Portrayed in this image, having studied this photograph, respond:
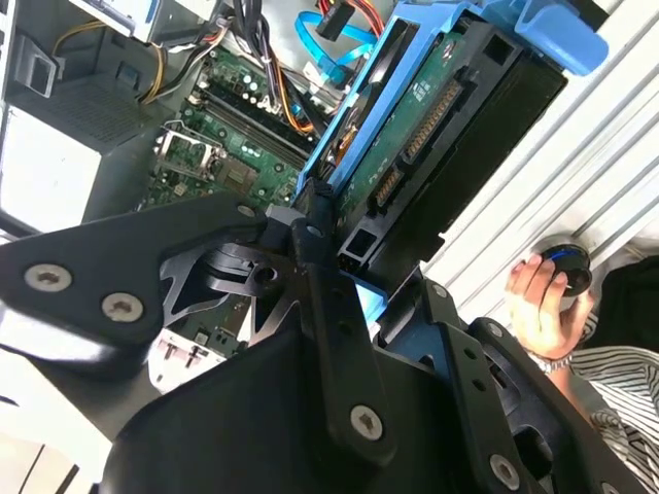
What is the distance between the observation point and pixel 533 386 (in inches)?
3.87

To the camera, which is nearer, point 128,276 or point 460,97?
point 128,276

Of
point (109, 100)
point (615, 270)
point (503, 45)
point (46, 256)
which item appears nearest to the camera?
point (46, 256)

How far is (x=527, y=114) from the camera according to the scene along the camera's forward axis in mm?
98

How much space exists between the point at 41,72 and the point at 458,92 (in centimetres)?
34.8

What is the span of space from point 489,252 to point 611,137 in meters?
0.185

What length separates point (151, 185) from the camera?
510 mm

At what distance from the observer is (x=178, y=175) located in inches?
19.60

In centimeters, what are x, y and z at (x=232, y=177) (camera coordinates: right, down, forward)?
(-11.5, -8.1, 49.2)

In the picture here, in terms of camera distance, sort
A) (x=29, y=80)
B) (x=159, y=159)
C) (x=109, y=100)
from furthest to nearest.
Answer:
(x=159, y=159) → (x=109, y=100) → (x=29, y=80)

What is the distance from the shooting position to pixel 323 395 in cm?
6.4

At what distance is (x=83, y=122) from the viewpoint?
36.2 cm

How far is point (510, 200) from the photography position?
49.1 centimetres

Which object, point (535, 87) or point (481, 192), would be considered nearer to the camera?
point (535, 87)

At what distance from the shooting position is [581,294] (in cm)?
48.5

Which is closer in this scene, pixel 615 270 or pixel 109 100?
pixel 109 100

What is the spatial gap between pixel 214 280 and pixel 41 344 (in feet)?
0.171

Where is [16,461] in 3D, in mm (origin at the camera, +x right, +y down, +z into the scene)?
(-929, 648, 1210)

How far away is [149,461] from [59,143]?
14.65 inches

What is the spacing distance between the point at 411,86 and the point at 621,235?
508mm

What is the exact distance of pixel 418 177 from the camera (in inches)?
4.35

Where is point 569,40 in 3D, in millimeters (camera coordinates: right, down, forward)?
(51, -43, 85)

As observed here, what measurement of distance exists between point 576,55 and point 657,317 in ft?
2.696
